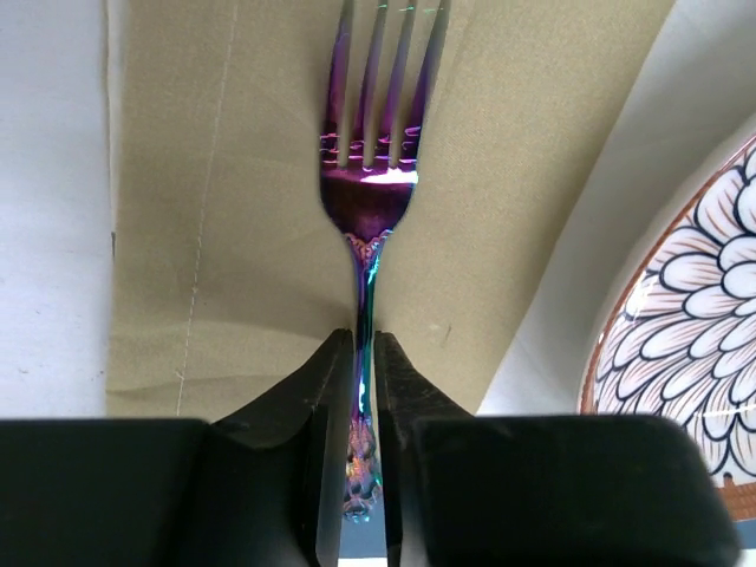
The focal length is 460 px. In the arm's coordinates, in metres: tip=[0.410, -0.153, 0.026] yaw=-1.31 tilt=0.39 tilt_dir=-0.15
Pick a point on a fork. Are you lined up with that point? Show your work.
Fork: pixel (366, 195)
Going straight down, the gripper lands at: (362, 335)
Offset right in the picture ≈ 0.001 m
Offset up in the picture ≈ 0.048 m
Picture right, in the arm's axes = (cos(yaw), sin(yaw)) = (cos(-1.31), sin(-1.31)) = (0.258, -0.966)
Picture up, in the arm's axes = (-sin(yaw), cos(yaw)) = (0.966, 0.258)
Move = offset right · picture right + offset up · picture up = 0.001 · (0.258, -0.966) + 0.048 · (0.966, 0.258) = (0.047, 0.011) m
New position = tip + move = (0.410, -0.153) + (0.047, 0.011) = (0.457, -0.142) m
Distance to move = √(0.047² + 0.011²) = 0.048 m
Lined up (within 0.02 m)? 0.048 ≥ 0.02, so no
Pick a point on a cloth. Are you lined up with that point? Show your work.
Cloth: pixel (232, 284)
Going straight down, the gripper lands at: (362, 335)
Offset right in the picture ≈ -0.038 m
Offset up in the picture ≈ 0.023 m
Picture right, in the arm's axes = (cos(yaw), sin(yaw)) = (cos(-1.31), sin(-1.31)) = (0.258, -0.966)
Picture up, in the arm's axes = (-sin(yaw), cos(yaw)) = (0.966, 0.258)
Move = offset right · picture right + offset up · picture up = -0.038 · (0.258, -0.966) + 0.023 · (0.966, 0.258) = (0.012, 0.043) m
New position = tip + move = (0.410, -0.153) + (0.012, 0.043) = (0.422, -0.110) m
Distance to move = √(0.012² + 0.043²) = 0.045 m
Lined up (within 0.02 m)? 0.045 ≥ 0.02, so no
